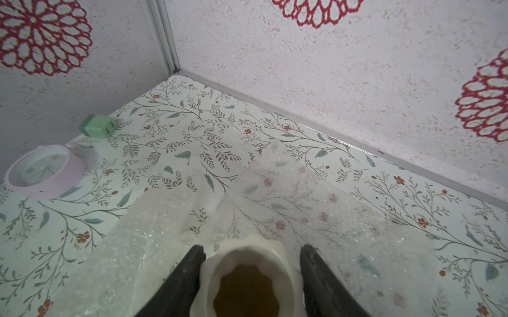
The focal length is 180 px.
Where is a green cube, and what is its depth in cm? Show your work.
Pixel: (99, 126)
Opposite edges: (96, 138), (100, 115)
Apparent size = √((100 - 96)² + (138 - 115)²) = 23 px
Real size ≈ 4.5 cm
Depth = focal length · real size / apparent size = 180 · 4.5 / 23 = 35.2 cm
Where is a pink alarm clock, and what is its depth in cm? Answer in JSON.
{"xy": [44, 170], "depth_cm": 29.3}
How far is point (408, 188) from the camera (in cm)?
33.5
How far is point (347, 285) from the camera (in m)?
0.240
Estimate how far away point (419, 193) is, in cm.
32.9
